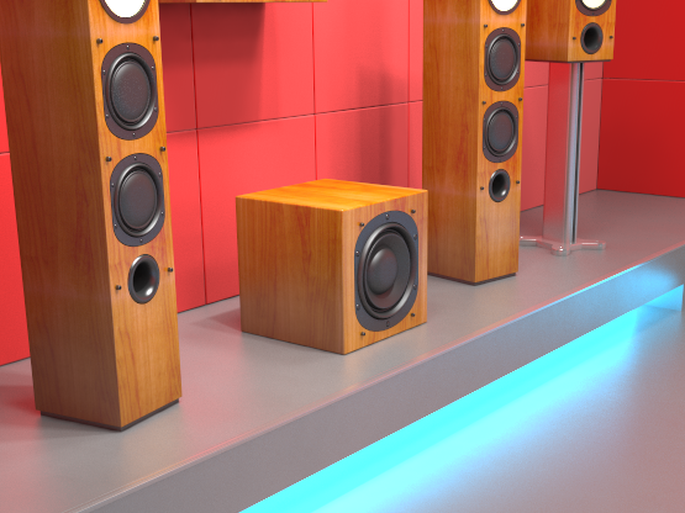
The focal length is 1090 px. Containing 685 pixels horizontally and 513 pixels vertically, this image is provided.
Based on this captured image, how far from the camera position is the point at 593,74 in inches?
191

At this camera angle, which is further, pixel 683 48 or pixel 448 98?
pixel 683 48

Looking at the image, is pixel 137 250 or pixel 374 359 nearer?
pixel 137 250

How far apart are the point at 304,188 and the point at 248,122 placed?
15.2 inches

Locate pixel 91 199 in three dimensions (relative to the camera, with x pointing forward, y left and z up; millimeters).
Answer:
(2108, 476, 108)

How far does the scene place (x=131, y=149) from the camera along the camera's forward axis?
2.15 m

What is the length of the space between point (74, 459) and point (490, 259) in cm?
164

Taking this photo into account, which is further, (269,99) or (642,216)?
(642,216)

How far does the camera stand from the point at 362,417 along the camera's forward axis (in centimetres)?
246

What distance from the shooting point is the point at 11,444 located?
2.15 metres

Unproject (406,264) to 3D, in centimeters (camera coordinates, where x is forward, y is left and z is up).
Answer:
(284, -17, -2)

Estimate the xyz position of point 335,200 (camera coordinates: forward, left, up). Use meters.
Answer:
(2.73, 0.02, 0.14)

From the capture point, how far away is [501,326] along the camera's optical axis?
290 centimetres

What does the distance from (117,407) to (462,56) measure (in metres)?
1.57

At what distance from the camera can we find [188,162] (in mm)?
3028

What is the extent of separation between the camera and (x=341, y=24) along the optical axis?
3.46 metres

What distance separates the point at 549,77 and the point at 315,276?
1482mm

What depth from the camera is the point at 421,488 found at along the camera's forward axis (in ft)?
8.19

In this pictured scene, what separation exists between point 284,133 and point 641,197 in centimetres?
211

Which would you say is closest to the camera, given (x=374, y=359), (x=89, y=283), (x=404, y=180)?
(x=89, y=283)

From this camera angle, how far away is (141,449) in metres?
2.11

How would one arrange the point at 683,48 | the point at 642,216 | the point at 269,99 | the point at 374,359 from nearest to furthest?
the point at 374,359
the point at 269,99
the point at 642,216
the point at 683,48

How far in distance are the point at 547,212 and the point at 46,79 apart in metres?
2.18
